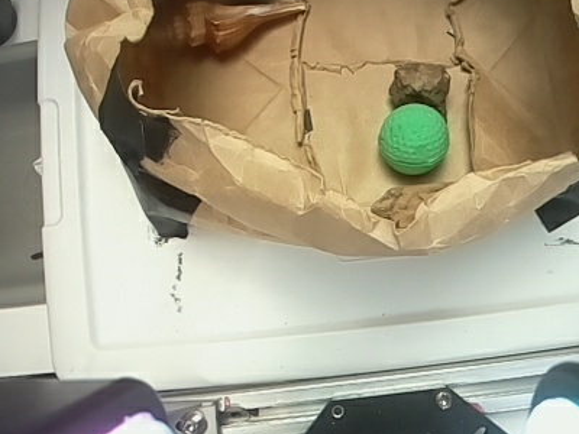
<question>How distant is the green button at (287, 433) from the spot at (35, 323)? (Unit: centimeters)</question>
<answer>not found</answer>
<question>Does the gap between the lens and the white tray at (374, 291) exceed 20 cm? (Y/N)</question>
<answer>Y</answer>
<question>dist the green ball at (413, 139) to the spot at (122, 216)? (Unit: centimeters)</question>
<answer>19.0</answer>
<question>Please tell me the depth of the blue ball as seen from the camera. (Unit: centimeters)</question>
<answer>not in this picture</answer>
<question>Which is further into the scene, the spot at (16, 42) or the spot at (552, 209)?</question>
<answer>spot at (16, 42)</answer>
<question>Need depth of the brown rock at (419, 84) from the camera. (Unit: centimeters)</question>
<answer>27.8</answer>
